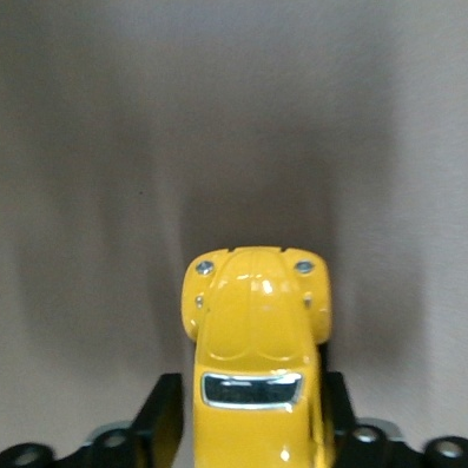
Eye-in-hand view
whats the distance gripper tips -> the yellow beetle car at <256, 356>
Use centimetres. Answer: 3.7
